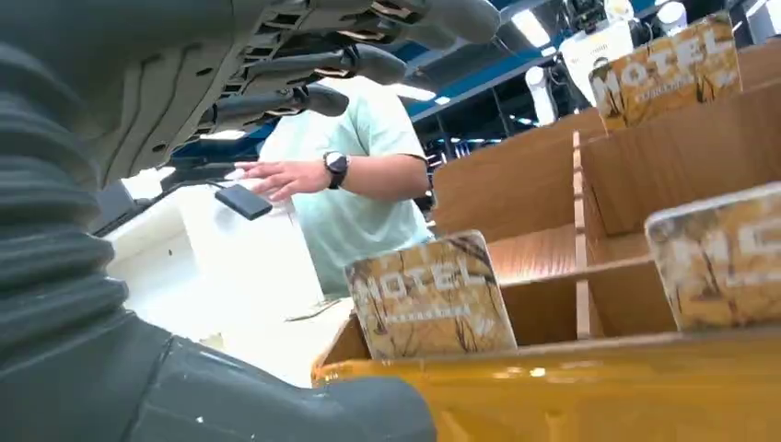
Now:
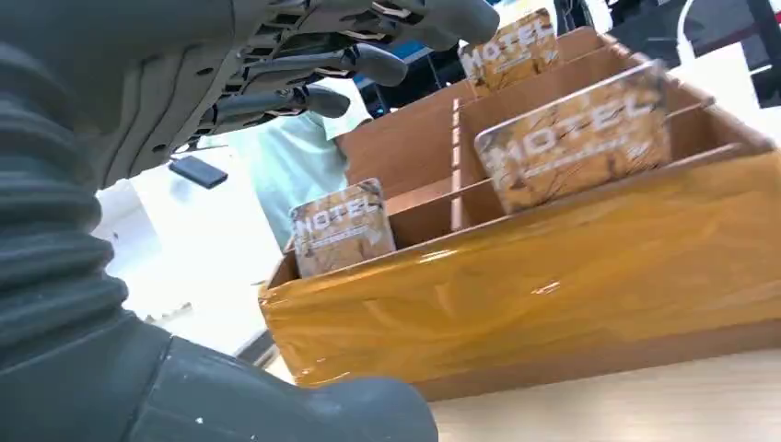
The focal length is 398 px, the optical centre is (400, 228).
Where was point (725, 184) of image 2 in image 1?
out of view
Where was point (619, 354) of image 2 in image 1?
out of view
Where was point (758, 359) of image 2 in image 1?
out of view
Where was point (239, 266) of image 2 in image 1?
[278, 301]
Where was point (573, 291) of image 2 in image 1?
out of view
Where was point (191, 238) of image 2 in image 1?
[232, 269]
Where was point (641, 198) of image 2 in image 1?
out of view
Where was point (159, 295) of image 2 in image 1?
[203, 319]
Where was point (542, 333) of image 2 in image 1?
out of view
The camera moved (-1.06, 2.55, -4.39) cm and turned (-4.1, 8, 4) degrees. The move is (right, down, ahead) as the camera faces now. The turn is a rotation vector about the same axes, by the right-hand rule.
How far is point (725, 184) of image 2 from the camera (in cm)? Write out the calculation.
In image 1: out of view, so can't triangulate
Depth ≈ 12.1 cm
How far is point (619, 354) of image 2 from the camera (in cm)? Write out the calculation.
In image 1: out of view, so can't triangulate
Depth ≈ 14.6 cm
